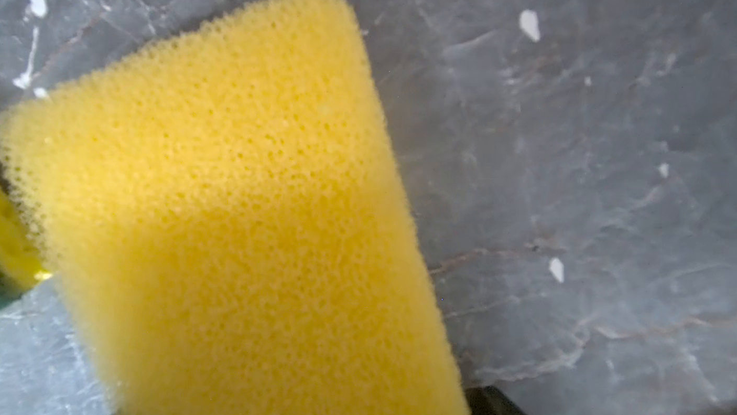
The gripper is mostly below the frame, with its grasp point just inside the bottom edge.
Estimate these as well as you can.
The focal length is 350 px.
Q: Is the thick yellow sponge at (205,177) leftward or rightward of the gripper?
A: left
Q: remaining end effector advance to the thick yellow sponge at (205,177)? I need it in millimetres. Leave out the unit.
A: 13
